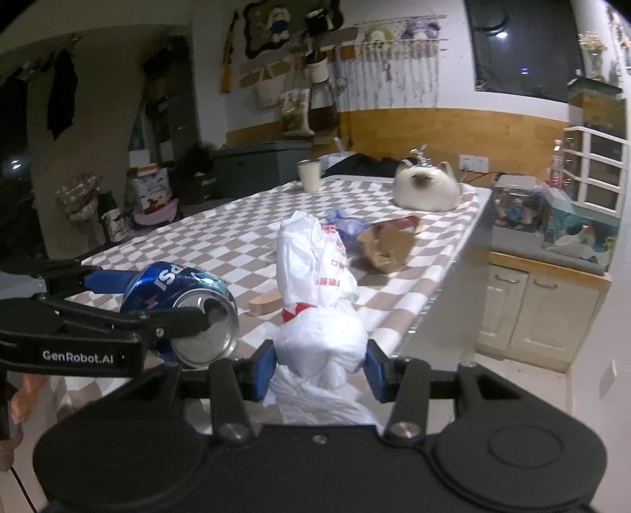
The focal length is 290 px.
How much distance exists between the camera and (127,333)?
0.105 meters

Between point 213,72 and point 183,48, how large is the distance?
39.3 cm

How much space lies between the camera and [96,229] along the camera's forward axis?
6.268ft

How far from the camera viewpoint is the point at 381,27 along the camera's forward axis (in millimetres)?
1269

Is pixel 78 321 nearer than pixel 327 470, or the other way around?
pixel 327 470

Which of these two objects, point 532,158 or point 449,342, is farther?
point 532,158

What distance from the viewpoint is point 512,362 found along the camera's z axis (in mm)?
1121

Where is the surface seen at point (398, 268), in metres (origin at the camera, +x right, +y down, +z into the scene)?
(0.111, -0.008, 0.413)

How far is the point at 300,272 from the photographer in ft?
0.514

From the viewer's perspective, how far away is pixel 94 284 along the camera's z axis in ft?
0.563

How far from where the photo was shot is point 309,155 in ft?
6.315

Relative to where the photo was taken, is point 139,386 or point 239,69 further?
point 239,69

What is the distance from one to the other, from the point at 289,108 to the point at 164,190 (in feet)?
4.206

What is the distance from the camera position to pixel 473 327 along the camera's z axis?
774 mm

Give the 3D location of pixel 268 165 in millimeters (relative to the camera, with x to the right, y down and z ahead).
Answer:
(-342, -698, 1784)

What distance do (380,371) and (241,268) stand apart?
0.403 m

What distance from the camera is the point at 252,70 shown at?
1969 mm

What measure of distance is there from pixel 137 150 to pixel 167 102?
0.587 metres

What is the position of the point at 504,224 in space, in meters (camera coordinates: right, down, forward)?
(0.820, -0.221, 1.124)

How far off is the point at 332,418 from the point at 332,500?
0.080m

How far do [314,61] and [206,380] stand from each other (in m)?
2.104

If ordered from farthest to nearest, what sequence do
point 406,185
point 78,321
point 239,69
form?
1. point 239,69
2. point 406,185
3. point 78,321

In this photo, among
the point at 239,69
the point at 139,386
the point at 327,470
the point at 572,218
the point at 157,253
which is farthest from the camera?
the point at 239,69
